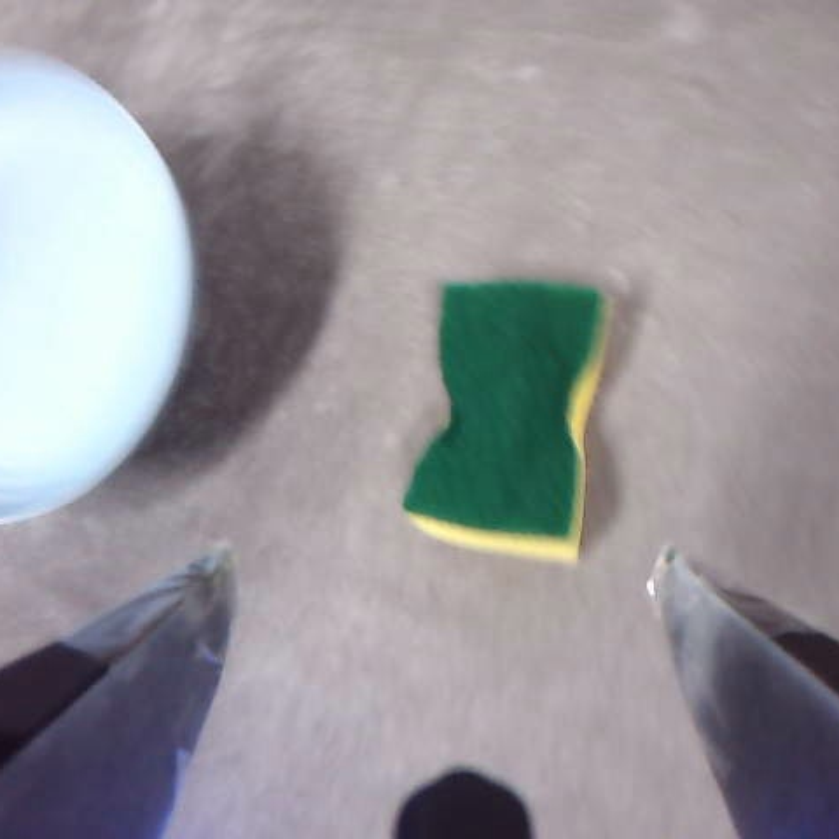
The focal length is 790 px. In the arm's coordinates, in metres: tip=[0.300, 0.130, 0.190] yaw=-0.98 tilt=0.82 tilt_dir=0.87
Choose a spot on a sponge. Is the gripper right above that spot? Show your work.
Sponge: at (497, 485)
Going straight down, the gripper lands at: (581, 671)
Error right in the picture ≈ -0.023 m
Error up in the picture ≈ 0.063 m
Picture right, in the arm's axes = (cos(yaw), sin(yaw)) = (cos(-0.98), sin(-0.98)) = (0.557, -0.830)
Picture up, in the arm's axes = (-sin(yaw), cos(yaw)) = (0.830, 0.557)
Move = error right × picture right + error up × picture up = -0.023 × (0.557, -0.830) + 0.063 × (0.830, 0.557) = (0.039, 0.054) m
Goal = tip + move = (0.300, 0.130) + (0.039, 0.054) = (0.339, 0.184) m
Distance to move = √(0.039² + 0.054²) = 0.067 m
Lined up (within 0.02 m)? 0.067 ≥ 0.02, so no
